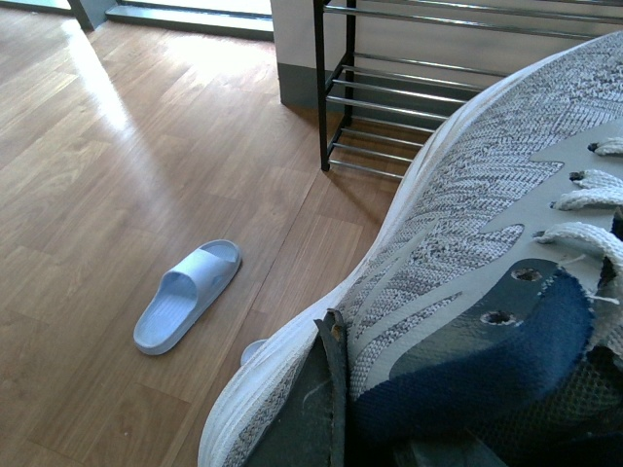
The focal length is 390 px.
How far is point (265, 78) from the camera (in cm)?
120.1
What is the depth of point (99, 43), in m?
1.472
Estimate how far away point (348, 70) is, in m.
0.832
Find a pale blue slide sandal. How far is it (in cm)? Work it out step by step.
Location: (193, 284)
Endpoints: (137, 346), (229, 241)
Apparent size = sqrt((229 - 137)^2 + (346 - 241)^2) = 140 px
Real size ≈ 24.4 cm
Distance from the camera = focal length * real size / apparent size = 390 * 24.4 / 140 = 68.0 cm
